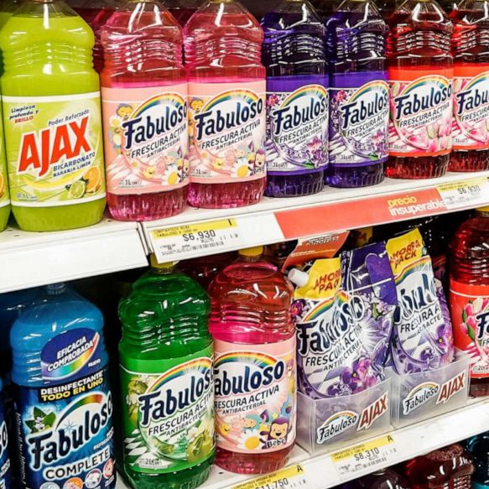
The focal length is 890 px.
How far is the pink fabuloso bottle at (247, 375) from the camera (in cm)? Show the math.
Opposite edges: (248, 248), (260, 473)
True size ≈ 36.5 cm
Apparent size = √((260 - 248)² + (473 - 248)²) = 225 px
Depth = focal length · true size / apparent size = 890 · 36.5 / 225 = 144.4 cm
